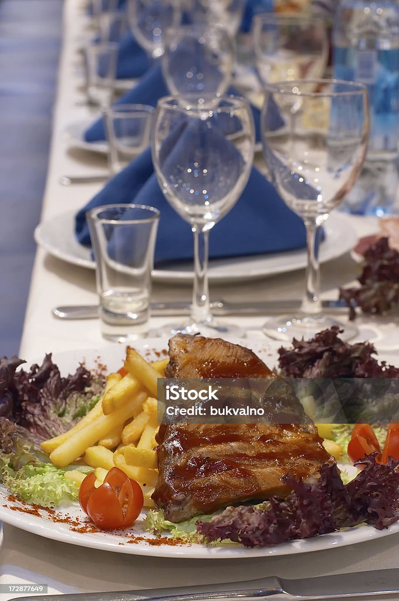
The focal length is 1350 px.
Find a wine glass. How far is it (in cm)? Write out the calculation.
Pixel: (314, 171)
Edges: (304, 335), (319, 79)
Size in the image = √((319 − 304)² + (335 − 79)²) = 256 px
Physical size ≈ 18.2 cm
Distance = focal length × physical size ÷ size in the image = 1350 × 18.2 ÷ 256 = 96.0 cm
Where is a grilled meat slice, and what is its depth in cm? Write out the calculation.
Pixel: (226, 446)
Edges: (208, 340), (239, 502)
Size in the image = √((239 − 208)² + (502 − 340)²) = 165 px
Physical size ≈ 9.1 cm
Distance = focal length × physical size ÷ size in the image = 1350 × 9.1 ÷ 165 = 74.5 cm
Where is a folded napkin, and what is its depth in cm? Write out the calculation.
Pixel: (227, 236)
Edges: (90, 201), (304, 235)
Size in the image = √((304 − 90)² + (235 − 201)²) = 217 px
Physical size ≈ 17.4 cm
Distance = focal length × physical size ÷ size in the image = 1350 × 17.4 ÷ 217 = 108.2 cm
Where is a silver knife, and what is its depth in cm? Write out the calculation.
Pixel: (186, 309)
Edges: (51, 311), (345, 304)
Size in the image = √((345 − 51)² + (311 − 304)²) = 294 px
Physical size ≈ 22.1 cm
Distance = focal length × physical size ÷ size in the image = 1350 × 22.1 ÷ 294 = 101.5 cm
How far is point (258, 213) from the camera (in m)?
1.082
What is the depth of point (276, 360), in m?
0.886
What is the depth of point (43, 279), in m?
1.088
